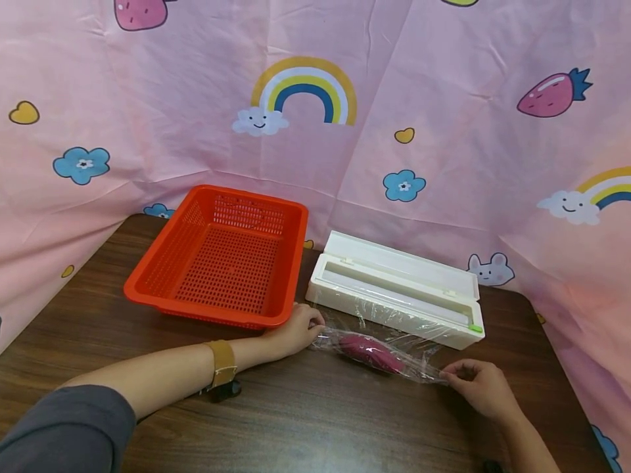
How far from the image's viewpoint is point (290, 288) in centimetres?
54.7

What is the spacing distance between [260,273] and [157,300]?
245mm

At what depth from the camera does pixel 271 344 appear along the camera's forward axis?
1.575 ft

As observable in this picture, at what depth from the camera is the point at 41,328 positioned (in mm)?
509

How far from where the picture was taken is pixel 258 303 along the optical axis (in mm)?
624

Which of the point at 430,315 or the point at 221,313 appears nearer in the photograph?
the point at 221,313

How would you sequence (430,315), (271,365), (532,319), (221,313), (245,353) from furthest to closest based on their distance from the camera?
(532,319)
(430,315)
(271,365)
(221,313)
(245,353)

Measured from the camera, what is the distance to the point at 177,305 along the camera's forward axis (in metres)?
0.478

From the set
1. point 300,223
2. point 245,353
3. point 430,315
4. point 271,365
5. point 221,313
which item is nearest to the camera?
point 245,353

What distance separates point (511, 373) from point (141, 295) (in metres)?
0.754

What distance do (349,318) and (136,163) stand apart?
20.30 inches

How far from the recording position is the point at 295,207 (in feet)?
2.395

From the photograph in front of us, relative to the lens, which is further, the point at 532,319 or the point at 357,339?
the point at 532,319

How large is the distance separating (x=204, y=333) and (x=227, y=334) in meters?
0.041

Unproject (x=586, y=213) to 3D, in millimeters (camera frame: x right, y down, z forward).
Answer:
(491, -48, 595)

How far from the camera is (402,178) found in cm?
63.5

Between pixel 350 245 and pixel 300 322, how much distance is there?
0.776 ft

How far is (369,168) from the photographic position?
2.050 feet

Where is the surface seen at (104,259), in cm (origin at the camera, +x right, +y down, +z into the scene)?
(-43.4, 5.1, 63.2)

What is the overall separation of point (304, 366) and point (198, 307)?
0.219 metres

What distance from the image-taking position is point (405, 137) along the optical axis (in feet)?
1.874

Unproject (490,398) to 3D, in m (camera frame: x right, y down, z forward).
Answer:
(0.263, 0.271, 0.489)

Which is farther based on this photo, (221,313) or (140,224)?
(140,224)
